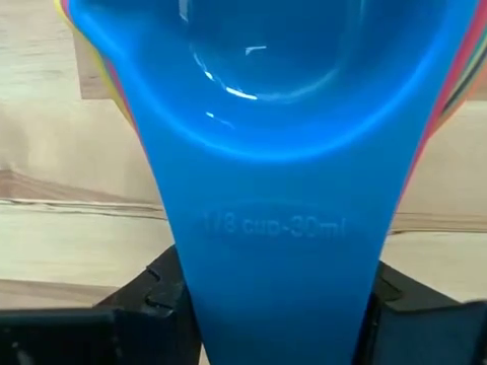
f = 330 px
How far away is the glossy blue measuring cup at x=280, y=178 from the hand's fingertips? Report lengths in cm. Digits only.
5.6

